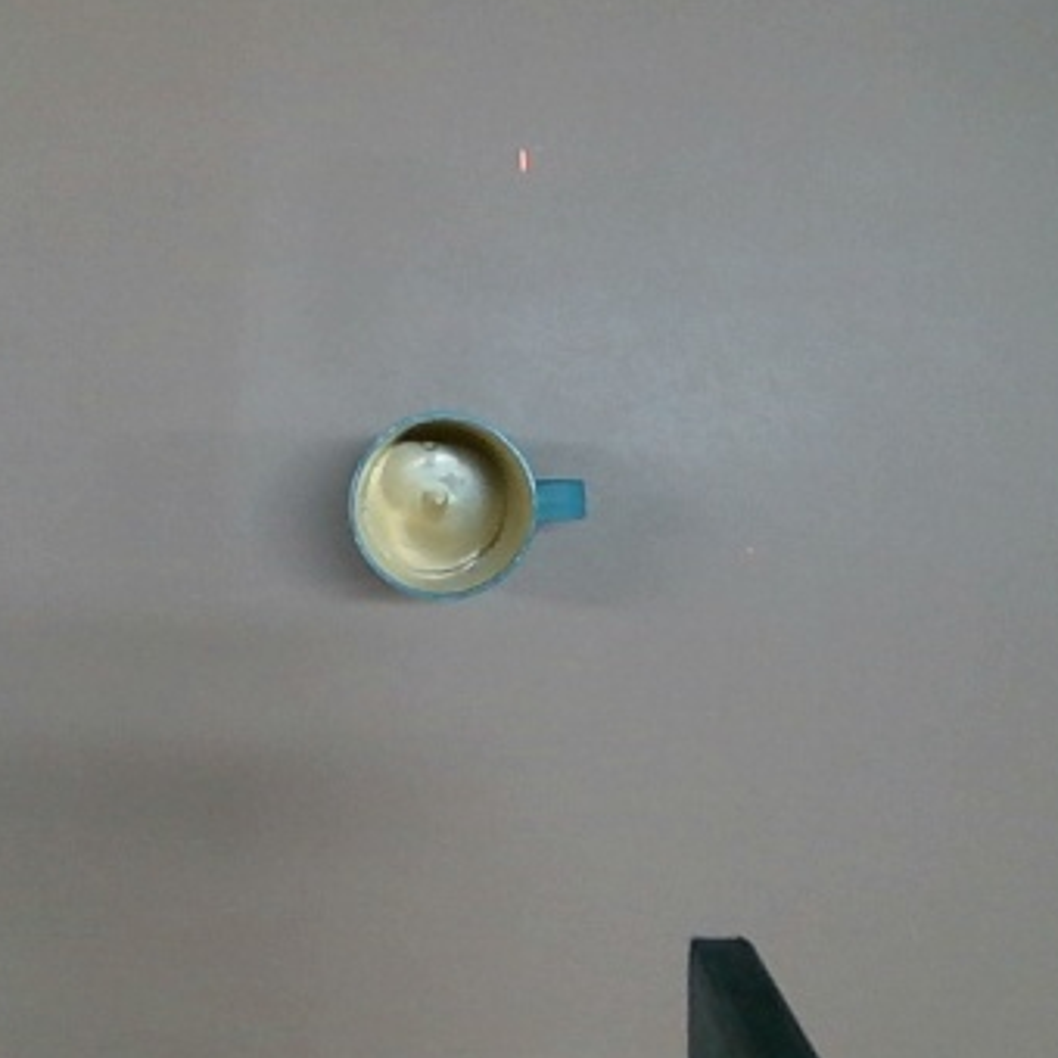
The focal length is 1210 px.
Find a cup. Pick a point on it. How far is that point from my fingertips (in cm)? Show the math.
Where the fingertips would meet: at (336, 959), depth ≈ 16.4 cm
Cup: at (446, 499), depth ≈ 61.7 cm
Forward = object depth − fingertip depth = 61.7 − 16.4 = 45.3 cm
Right of the fingertips ≈ 2.7 cm
Down from the fingertips ≈ -7.1 cm
Distance = √(forward² + right² + down²) = √(45.3² + 2.7² + (-7.1)²) = 45.9 cm
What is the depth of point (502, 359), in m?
0.617
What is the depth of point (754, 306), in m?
0.616
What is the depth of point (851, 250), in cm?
61.5
